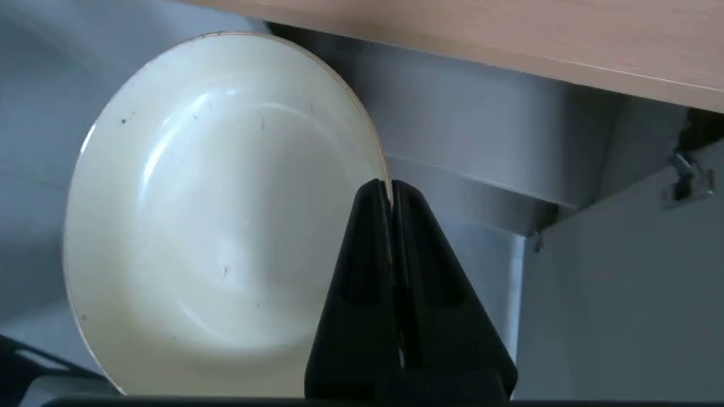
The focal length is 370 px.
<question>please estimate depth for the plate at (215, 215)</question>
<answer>About 18.3 cm</answer>
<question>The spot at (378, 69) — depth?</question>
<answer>About 60.3 cm</answer>
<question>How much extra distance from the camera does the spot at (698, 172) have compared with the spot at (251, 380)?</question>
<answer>About 11.3 cm</answer>
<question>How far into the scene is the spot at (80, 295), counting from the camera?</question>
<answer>About 16.2 cm</answer>
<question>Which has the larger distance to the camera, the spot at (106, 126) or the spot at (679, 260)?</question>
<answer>The spot at (679, 260)</answer>
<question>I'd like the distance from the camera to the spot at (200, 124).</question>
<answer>About 18.0 cm</answer>
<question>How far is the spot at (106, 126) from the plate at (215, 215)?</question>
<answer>About 6.3 cm</answer>
